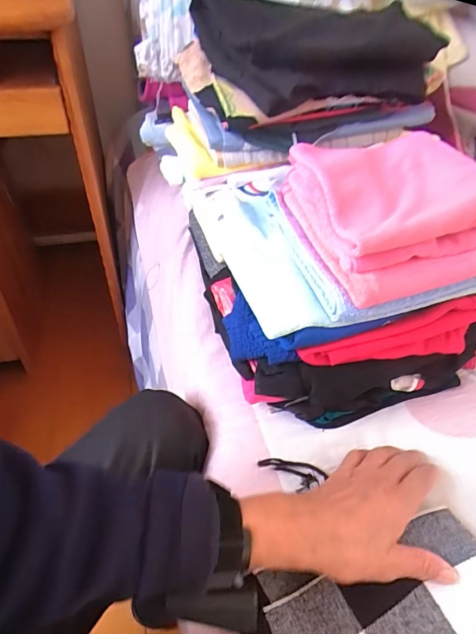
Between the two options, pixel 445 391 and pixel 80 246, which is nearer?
pixel 445 391

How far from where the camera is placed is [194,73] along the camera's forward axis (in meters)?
0.53

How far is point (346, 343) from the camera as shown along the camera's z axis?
41.3 centimetres

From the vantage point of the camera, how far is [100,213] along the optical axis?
0.88 m

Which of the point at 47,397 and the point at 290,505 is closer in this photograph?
the point at 290,505

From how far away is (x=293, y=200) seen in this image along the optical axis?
0.45 m

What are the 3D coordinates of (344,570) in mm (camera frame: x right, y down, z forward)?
(79, 190, 314)

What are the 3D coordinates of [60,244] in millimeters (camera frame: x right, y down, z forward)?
(-564, -228, 1390)

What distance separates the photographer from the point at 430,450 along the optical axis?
1.456 ft

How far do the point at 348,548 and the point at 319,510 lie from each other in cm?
3.4

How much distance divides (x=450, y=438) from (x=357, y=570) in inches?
8.09

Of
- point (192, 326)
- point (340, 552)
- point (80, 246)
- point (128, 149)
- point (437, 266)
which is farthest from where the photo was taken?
point (80, 246)

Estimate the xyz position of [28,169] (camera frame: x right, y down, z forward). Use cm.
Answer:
(-52.6, -37.0, 111.1)

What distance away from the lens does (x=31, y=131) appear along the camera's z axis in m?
0.72

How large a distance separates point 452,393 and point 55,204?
1.20 meters

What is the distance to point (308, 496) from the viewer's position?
1.167ft

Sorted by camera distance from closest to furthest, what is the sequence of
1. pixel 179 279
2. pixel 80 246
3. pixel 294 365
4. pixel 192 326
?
pixel 294 365 → pixel 192 326 → pixel 179 279 → pixel 80 246

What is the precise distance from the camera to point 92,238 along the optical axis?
1.38m

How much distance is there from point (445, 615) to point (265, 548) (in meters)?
0.16

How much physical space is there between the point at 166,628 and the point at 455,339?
0.66 m

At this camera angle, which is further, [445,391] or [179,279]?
[179,279]

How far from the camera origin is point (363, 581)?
12.60 inches

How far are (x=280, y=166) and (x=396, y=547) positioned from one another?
16.70 inches
